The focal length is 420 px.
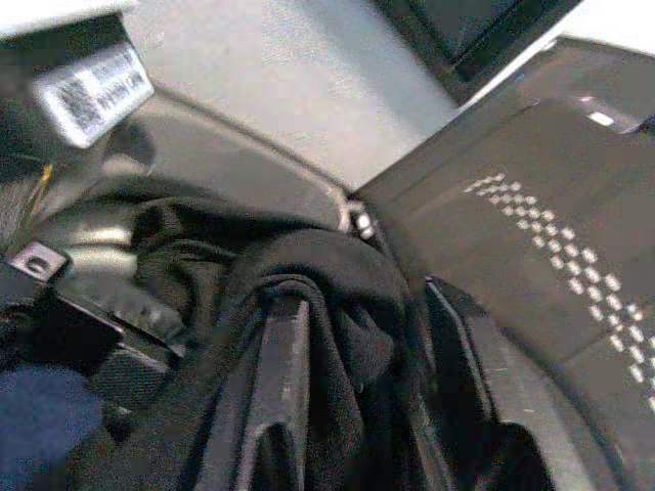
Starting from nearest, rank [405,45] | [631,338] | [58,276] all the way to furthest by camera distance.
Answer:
[58,276] < [631,338] < [405,45]

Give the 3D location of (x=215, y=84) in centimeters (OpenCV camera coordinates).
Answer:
(-12.3, -17.1, 45.4)

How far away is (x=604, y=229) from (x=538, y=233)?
0.044 m

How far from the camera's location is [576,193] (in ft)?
1.052

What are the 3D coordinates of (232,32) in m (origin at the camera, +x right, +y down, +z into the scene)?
(-0.097, -0.213, 0.423)

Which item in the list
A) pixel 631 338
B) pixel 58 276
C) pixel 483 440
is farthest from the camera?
pixel 631 338

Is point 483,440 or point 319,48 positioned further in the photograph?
point 319,48

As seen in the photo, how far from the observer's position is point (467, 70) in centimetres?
52.0

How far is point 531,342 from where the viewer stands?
12.14 inches

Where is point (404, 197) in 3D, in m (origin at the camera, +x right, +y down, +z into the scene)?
(0.080, -0.043, 0.427)

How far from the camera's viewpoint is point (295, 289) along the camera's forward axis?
9.9cm

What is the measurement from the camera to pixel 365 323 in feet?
0.353

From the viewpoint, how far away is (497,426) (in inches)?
2.58

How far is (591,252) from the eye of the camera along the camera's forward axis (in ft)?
0.986

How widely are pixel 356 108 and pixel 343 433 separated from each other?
1.525 ft

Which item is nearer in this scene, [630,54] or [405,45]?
[630,54]

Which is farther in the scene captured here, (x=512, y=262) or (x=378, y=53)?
(x=378, y=53)

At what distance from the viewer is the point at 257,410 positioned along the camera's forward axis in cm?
6.6

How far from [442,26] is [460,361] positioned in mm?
503

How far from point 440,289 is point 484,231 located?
0.283 meters

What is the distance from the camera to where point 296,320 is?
0.295 ft

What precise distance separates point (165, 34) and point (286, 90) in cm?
13.6

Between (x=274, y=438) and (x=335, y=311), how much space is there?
4.3cm
